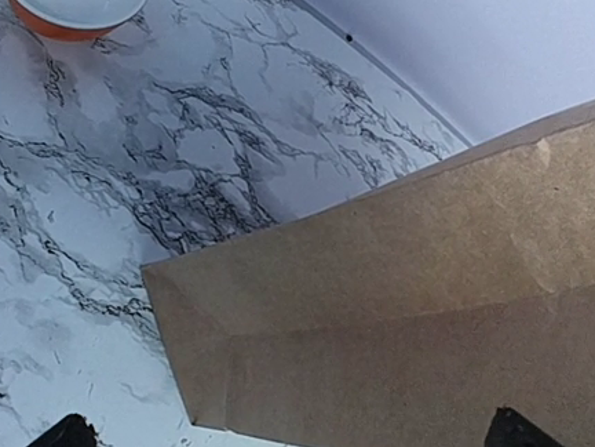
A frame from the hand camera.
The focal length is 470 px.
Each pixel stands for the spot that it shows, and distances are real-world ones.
Prompt: Next, the distance between point <98, 193> and point <452, 58>.
Response: approx. 0.483 metres

Prompt: How much distance lies between point <58, 84> and point <518, 76>, point to point?
Response: approx. 0.563 metres

Prompt: Now find how far point <165, 243> is from point <141, 36>.
Response: approx. 0.180 metres

Prompt: As seen in the photo, which lies farther from the camera: point <518, 76> or point <165, 243>?
Response: point <518, 76>

Prompt: Give the depth of point <98, 193> relative to the camera.
Response: approx. 0.306 metres

Prompt: Tell me how far into the scene point <58, 84> sits, measured from the camera.
Response: approx. 0.303 metres

Prompt: Looking at this photo, what's the depth of point <141, 36>?
Response: approx. 0.360 metres

Prompt: If I'm looking through this camera, how far away is point <232, 152>?
Response: approx. 0.389 metres

